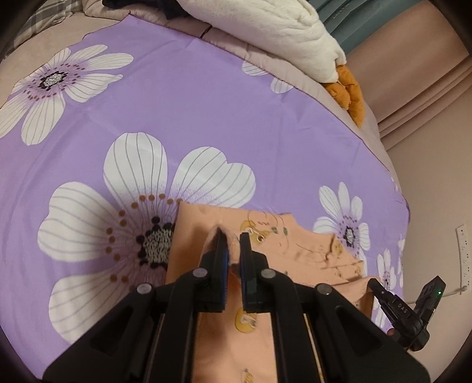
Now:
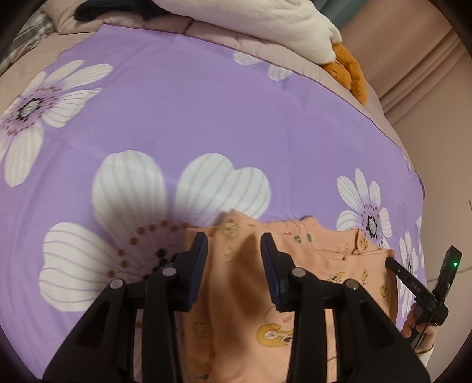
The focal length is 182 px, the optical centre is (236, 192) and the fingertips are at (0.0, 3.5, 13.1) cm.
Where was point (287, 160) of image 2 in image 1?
[275, 163]
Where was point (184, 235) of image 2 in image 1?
[177, 208]
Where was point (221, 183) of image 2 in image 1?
[215, 172]
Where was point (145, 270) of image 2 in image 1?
[140, 231]
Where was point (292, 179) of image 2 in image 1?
[276, 179]
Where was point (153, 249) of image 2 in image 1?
[150, 215]
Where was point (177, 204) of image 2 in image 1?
[175, 182]
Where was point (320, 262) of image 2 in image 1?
[293, 255]
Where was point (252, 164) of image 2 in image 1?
[242, 161]
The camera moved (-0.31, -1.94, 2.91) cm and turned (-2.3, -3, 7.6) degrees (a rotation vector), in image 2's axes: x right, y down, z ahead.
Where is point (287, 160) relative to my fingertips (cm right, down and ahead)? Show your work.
In image 1: (275, 163)
Lens distortion: too large to triangulate
Depth by eye ≈ 22.9 cm
Right of the camera ≈ 6.7 cm
Down from the camera ≈ -4.3 cm
From the fingertips = (right, down, depth) − fingertips = (6.7, -4.3, 22.9) − (0.0, 3.5, 13.1) = (6.7, -7.8, 9.8) cm
Between the fingers? no
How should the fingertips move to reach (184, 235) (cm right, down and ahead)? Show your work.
In image 1: (177, 208)
Lens distortion: small
With the camera's turn undone = (177, 208) rotated by (2.3, 3, -7.6) degrees = (190, 207)
Shift in y = 207 − 235 = -28 px
Pixels from centre = 207 − 192 = 15 px
Depth = (focal length × move down − pixels from centre × move ahead) ÷ shift = (182 × (-1.94) − 15 × 2.91) ÷ (-28) = (-353.08 − 43.65) ÷ (-28) = -396.73 ÷ (-28) = 14.2 cm
Right of the camera ≈ -4.3 cm
Down from the camera ≈ 3.5 cm
From the fingertips = (right, down, depth) − fingertips = (-4.3, 3.5, 14.2) − (0.0, 3.5, 13.1) = (-4.3, 0.0, 1.1) cm
Between the fingers? maybe
